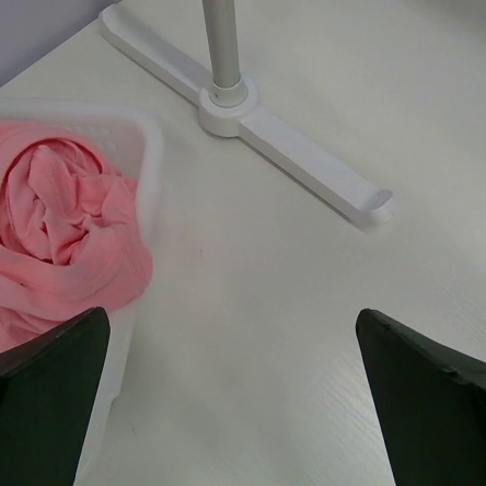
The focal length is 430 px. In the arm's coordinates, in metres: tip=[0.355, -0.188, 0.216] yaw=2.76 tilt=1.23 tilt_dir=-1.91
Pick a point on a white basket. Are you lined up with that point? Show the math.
White basket: at (126, 131)
Spot straight below the gripper: (267, 381)
Error right in the image ≈ -0.095 m
Error up in the image ≈ 0.168 m
Image right, in the arm's axes = (cos(yaw), sin(yaw)) = (cos(2.76), sin(2.76)) = (-0.928, 0.372)
Image up, in the arm's axes = (-sin(yaw), cos(yaw)) = (-0.372, -0.928)
Move = error right · image right + error up · image up = -0.095 · (-0.928, 0.372) + 0.168 · (-0.372, -0.928) = (0.026, -0.191) m
Target = tip + move = (0.355, -0.188) + (0.026, -0.191) = (0.381, -0.379) m
Length of the move = √(0.026² + (-0.191)²) = 0.193 m
Lined up (within 0.02 m)? 0.193 ≥ 0.02, so no
